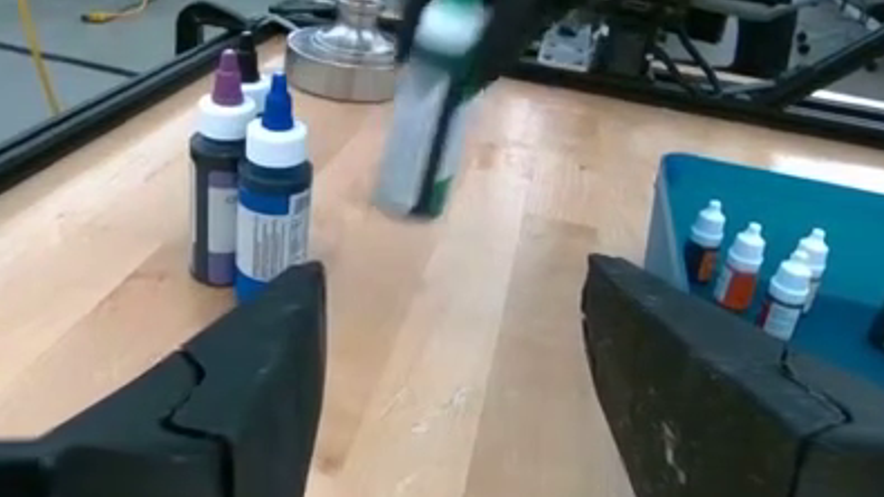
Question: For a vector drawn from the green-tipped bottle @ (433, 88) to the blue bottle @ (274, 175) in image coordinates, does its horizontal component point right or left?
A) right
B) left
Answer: B)

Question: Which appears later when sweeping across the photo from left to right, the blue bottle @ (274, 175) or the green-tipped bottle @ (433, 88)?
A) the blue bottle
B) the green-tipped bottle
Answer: B)

